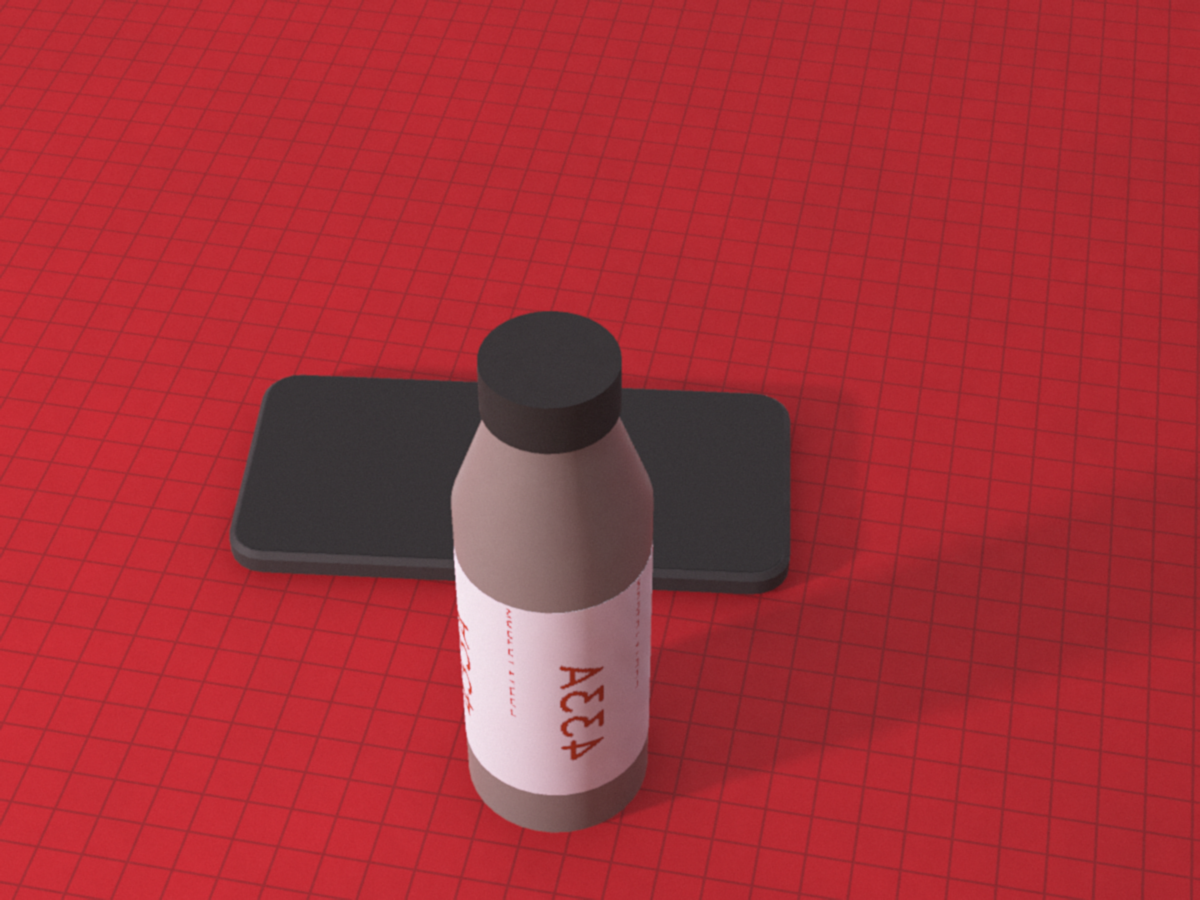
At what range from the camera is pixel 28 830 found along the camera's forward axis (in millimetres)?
536

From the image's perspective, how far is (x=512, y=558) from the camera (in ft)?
1.543

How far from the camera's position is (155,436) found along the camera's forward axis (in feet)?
2.078

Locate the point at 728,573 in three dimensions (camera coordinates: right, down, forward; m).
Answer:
(0.034, 0.033, 0.585)

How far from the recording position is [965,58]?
76.8cm

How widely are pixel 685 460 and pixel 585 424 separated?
0.165 meters

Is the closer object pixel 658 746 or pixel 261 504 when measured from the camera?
pixel 658 746

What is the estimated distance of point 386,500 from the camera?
60.4 centimetres

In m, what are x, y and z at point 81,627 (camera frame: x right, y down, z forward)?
(-0.136, 0.047, 0.582)

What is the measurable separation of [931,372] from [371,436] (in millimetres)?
166

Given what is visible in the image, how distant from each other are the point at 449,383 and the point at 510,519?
0.575 ft

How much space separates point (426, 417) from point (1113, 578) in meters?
0.194

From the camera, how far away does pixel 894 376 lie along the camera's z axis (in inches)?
25.65

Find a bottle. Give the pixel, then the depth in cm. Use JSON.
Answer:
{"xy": [554, 578], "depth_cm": 47.2}

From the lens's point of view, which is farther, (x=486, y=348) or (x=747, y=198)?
(x=747, y=198)

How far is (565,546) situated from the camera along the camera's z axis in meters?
0.468

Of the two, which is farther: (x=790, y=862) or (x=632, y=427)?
(x=632, y=427)

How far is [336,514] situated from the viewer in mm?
600
